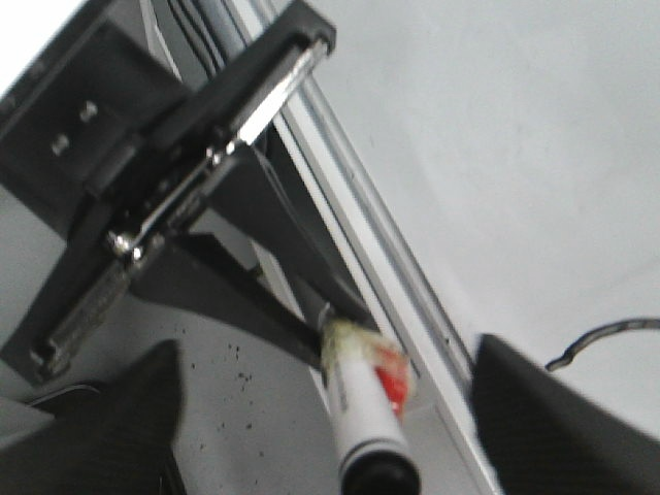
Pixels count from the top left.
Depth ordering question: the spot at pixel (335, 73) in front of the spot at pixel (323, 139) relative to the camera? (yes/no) Yes
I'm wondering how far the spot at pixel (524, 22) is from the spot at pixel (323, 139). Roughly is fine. It's about 0.23 m.
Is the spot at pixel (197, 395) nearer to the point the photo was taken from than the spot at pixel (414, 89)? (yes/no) No
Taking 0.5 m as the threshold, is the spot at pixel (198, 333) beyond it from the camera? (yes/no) Yes
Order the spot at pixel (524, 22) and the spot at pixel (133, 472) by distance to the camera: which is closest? The spot at pixel (133, 472) is in front.
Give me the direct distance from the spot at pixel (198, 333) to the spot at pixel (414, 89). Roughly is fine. Approximately 0.96 m.
